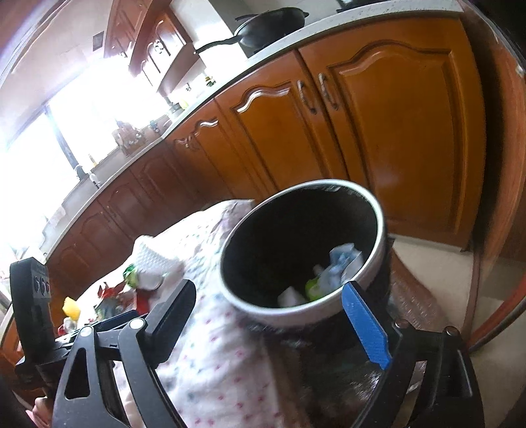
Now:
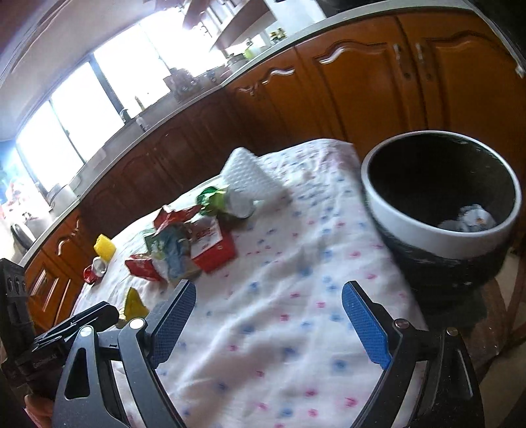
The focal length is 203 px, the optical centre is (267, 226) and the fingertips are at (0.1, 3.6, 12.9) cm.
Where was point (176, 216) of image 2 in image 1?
[108, 292]
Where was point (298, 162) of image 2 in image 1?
[196, 233]
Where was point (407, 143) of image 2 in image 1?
[281, 201]
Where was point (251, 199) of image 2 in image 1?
[157, 274]
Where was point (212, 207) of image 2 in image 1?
[131, 283]
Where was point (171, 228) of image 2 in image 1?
[107, 300]
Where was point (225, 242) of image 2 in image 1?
[141, 310]
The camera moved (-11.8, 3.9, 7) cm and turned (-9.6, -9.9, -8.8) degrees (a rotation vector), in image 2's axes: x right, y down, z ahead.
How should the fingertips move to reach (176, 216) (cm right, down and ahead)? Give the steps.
Same point in image 1: (108, 292)
Lens distortion: too large to triangulate
Depth ≈ 23.9 cm
Right of the camera ≈ -11.5 cm
Down from the camera ≈ -1.3 cm
Offset = (right, down, depth) − fingertips = (-11.5, -1.3, 23.9) − (0.1, 3.6, 12.9) = (-11.6, -4.9, 11.0) cm
Between the fingers? no
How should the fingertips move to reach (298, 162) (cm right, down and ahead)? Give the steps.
Same point in image 1: (196, 233)
Lens distortion: too large to triangulate
Depth ≈ 32.3 cm
Right of the camera ≈ 5.2 cm
Down from the camera ≈ -10.5 cm
Offset = (right, down, depth) − fingertips = (5.2, -10.5, 32.3) − (0.1, 3.6, 12.9) = (5.1, -14.1, 19.4) cm
Between the fingers? no
